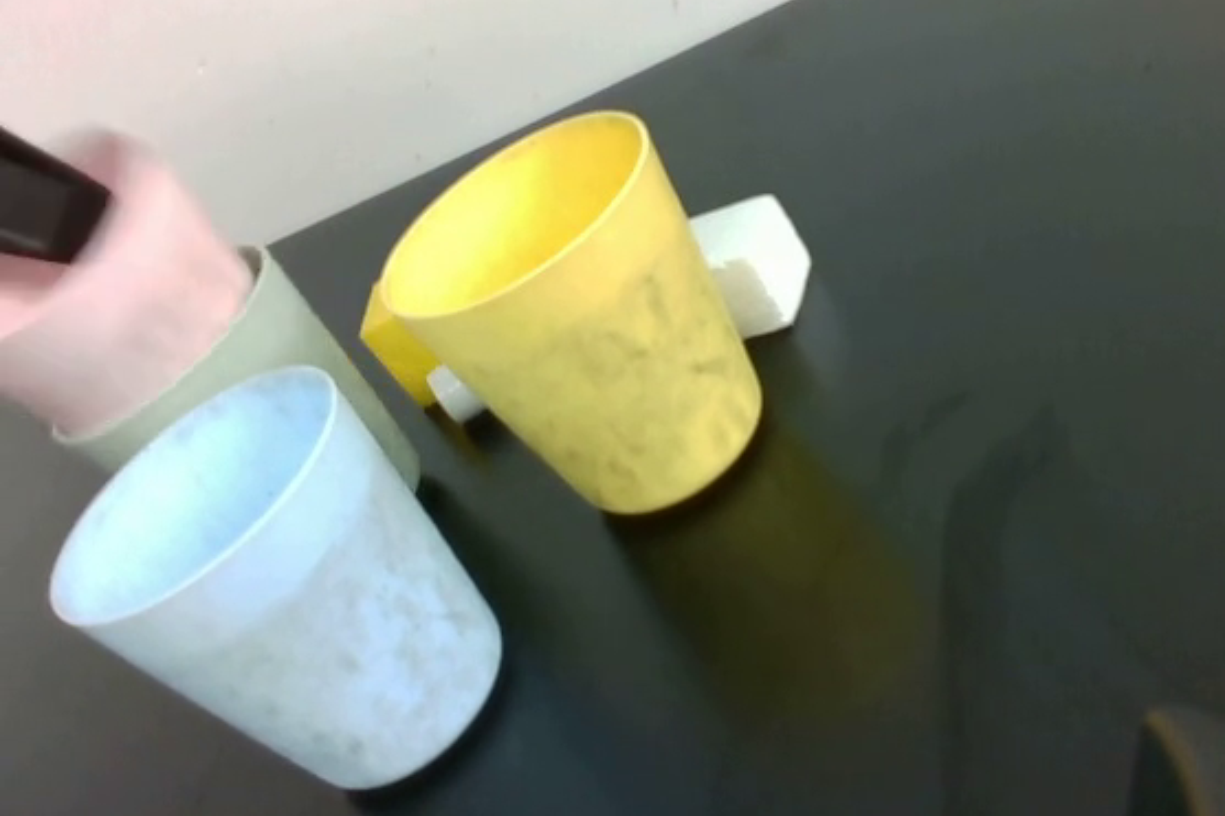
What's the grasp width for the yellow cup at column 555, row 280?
6.7 centimetres
